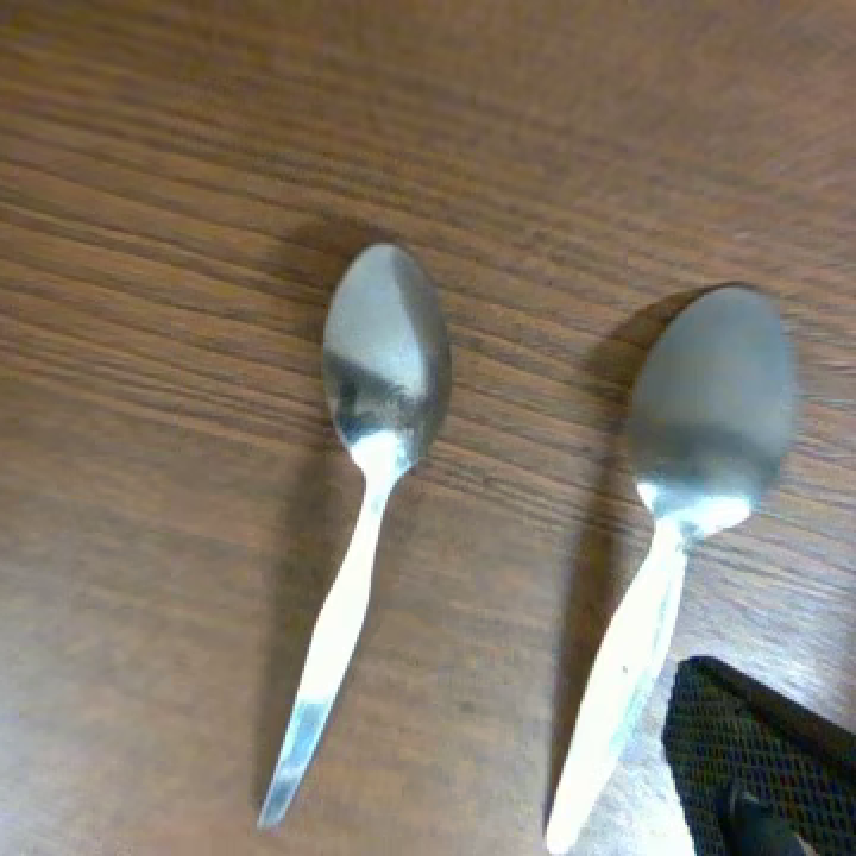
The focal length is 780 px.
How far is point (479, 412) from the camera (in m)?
0.153
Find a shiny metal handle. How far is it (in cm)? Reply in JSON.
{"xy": [633, 650], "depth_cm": 15.4}
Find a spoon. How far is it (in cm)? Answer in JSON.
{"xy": [712, 403], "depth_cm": 13.8}
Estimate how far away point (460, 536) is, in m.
0.161
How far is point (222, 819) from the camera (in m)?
0.190
